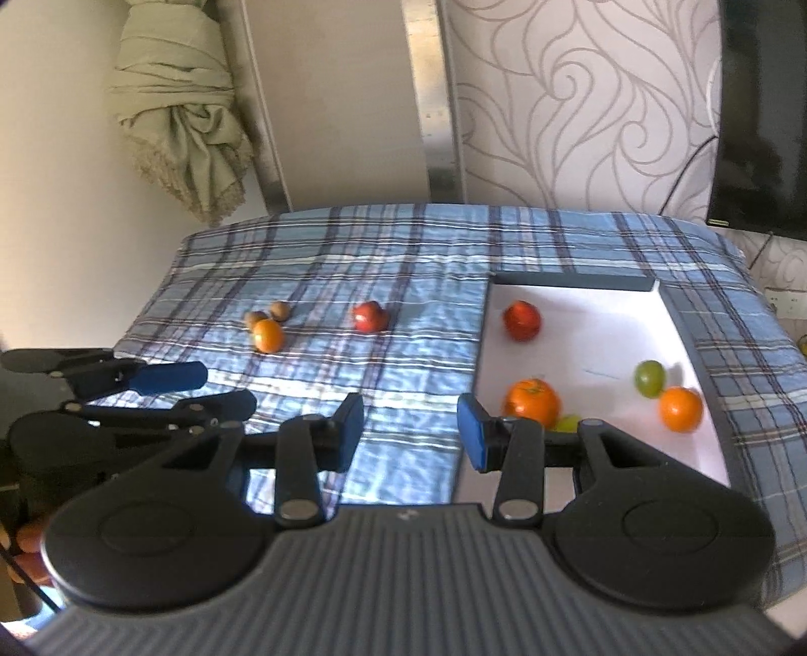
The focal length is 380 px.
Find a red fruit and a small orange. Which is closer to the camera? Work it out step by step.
Red fruit: at (522, 317), depth ≈ 30.5 cm
Small orange: at (679, 404), depth ≈ 20.0 cm
Comparison: 20.0 < 30.5
Closer: small orange
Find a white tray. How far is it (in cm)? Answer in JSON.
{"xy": [603, 324], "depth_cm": 31.3}
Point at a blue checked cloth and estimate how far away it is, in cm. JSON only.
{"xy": [424, 260], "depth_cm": 46.2}
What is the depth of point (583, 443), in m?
0.076
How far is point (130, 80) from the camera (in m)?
0.400
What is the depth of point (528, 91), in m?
0.525
